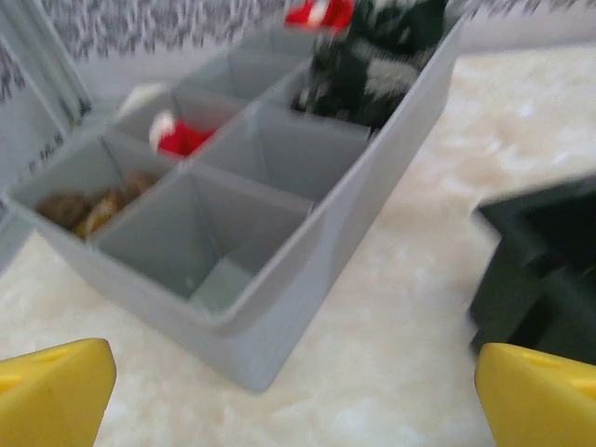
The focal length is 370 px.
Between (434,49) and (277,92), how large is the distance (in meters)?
0.122

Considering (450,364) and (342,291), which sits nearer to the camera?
(450,364)

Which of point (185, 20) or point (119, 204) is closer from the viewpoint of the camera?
point (119, 204)

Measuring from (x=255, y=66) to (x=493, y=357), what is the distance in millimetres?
250

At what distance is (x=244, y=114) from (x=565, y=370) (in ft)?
0.617

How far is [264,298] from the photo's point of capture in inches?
5.49

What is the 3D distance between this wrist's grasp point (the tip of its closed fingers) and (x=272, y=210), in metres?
0.086

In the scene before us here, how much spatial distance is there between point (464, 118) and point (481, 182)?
0.086 meters

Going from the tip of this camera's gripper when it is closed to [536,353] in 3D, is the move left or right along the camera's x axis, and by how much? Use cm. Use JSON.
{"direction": "right", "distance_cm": 5.7}

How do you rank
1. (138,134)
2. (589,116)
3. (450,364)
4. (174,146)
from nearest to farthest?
1. (450,364)
2. (174,146)
3. (138,134)
4. (589,116)

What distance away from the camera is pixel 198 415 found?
179 mm

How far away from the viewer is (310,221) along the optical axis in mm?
149

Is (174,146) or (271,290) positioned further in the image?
(174,146)

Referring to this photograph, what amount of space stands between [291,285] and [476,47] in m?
0.392

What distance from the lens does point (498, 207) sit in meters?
0.144

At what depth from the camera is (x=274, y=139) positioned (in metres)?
0.222

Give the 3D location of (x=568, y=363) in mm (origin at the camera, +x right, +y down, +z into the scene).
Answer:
(60, 30, 78)

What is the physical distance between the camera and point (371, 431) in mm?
165

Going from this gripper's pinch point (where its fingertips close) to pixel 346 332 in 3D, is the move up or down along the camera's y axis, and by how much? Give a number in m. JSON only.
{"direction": "down", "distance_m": 0.024}

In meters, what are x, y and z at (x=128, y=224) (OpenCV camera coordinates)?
(-0.075, -0.001, 0.168)

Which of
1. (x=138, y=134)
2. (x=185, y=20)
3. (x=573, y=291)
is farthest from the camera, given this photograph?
(x=185, y=20)

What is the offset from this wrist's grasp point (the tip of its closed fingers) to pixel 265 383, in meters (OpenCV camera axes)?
(-0.014, 0.043, 0.087)

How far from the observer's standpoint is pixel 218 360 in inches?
6.58

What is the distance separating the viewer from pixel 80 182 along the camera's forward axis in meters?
0.221

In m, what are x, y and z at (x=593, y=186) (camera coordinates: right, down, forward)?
(0.124, -0.016, 0.148)

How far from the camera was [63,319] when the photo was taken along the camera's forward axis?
0.748 ft

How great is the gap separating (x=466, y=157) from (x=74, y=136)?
1.390ft
